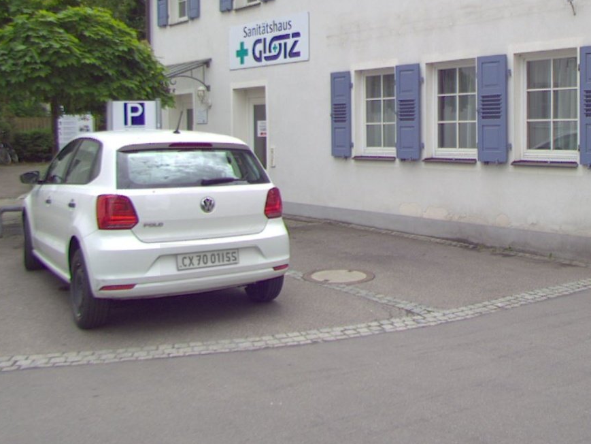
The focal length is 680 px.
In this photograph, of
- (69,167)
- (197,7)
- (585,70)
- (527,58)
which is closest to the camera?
(69,167)

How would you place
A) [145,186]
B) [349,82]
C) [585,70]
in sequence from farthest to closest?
[349,82], [585,70], [145,186]

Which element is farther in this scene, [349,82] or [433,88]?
[349,82]

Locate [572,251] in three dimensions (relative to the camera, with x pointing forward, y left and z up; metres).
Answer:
(7.77, -3.30, -0.36)

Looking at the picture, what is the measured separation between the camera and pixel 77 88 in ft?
30.7

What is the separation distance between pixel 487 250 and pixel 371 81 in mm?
3747

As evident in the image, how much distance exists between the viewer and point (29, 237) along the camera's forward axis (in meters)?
7.37

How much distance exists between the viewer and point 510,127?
27.1ft

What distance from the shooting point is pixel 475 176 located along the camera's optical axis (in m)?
8.80

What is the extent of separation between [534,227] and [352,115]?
3663mm

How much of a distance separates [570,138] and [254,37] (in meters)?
6.57

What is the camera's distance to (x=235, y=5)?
512 inches

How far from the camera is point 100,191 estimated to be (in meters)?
5.20

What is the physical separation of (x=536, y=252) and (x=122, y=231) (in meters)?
5.07

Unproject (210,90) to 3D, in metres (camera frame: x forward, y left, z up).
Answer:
(13.96, 1.71, 2.59)

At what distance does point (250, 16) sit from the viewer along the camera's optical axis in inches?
496

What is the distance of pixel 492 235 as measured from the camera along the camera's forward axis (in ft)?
28.4

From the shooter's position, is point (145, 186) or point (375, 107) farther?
point (375, 107)

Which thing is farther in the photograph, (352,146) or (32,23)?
(352,146)

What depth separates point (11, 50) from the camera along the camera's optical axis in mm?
9058

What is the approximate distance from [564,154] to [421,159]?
222 cm

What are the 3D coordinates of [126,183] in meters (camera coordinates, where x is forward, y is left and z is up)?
(6.34, 1.51, 0.35)

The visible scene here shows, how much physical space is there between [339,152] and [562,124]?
3.82m
